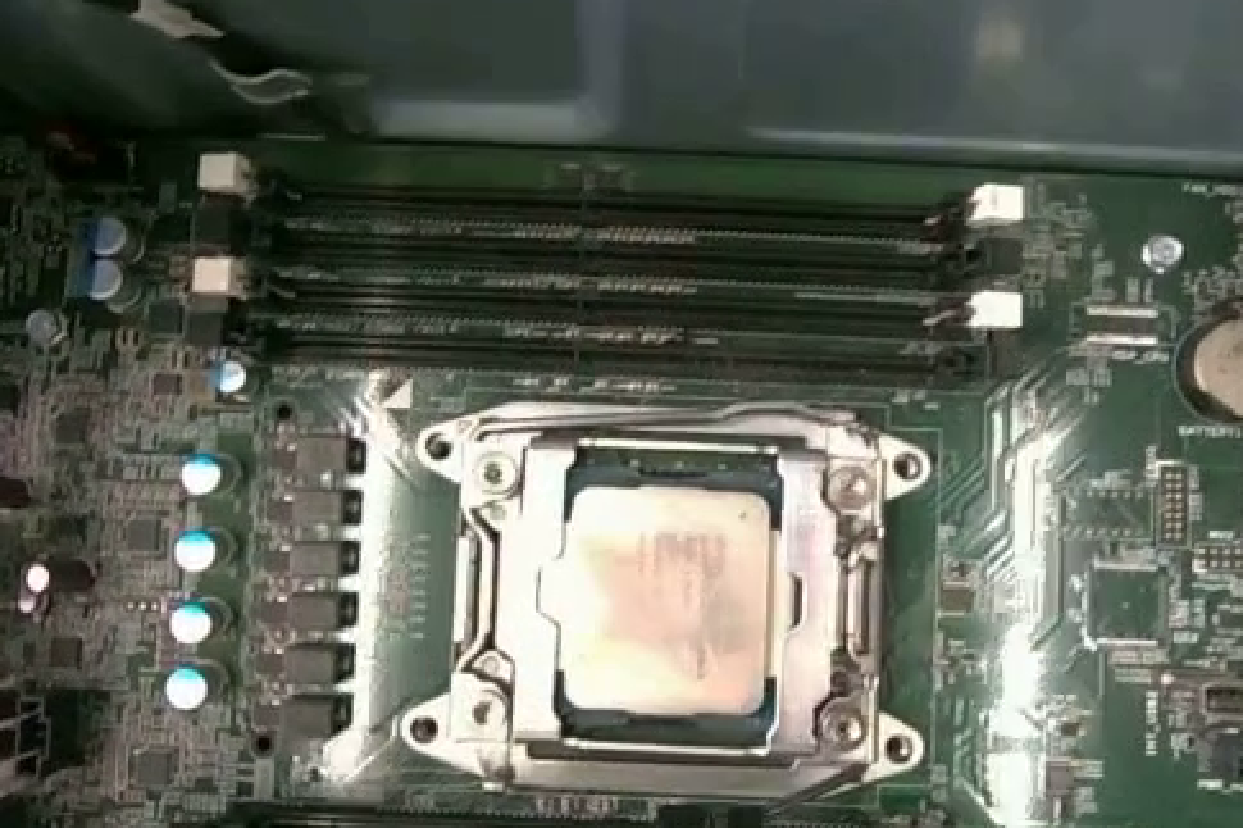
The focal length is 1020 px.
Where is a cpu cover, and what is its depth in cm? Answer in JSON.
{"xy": [508, 606], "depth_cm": 19.7}
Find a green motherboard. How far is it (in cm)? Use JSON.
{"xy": [1118, 578], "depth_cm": 20.4}
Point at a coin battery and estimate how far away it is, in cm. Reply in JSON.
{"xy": [1239, 365], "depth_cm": 20.1}
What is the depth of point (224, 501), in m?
0.20
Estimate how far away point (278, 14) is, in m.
0.17
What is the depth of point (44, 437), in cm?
20.4
